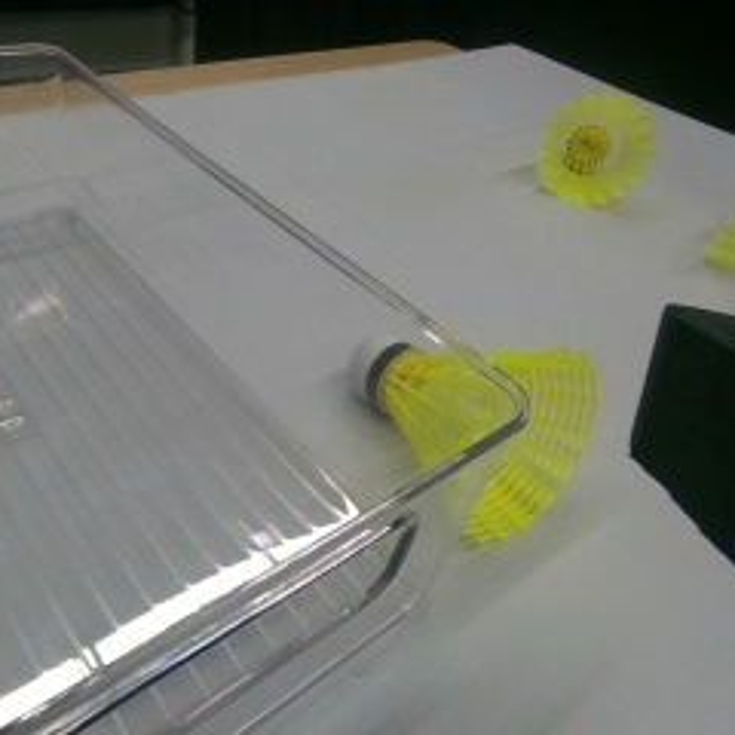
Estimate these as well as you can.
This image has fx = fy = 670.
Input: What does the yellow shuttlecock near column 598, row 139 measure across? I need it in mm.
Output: ~65 millimetres.
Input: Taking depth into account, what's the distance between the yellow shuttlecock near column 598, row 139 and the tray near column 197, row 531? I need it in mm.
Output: ~348 millimetres.
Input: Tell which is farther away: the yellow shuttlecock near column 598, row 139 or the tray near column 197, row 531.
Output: The yellow shuttlecock.
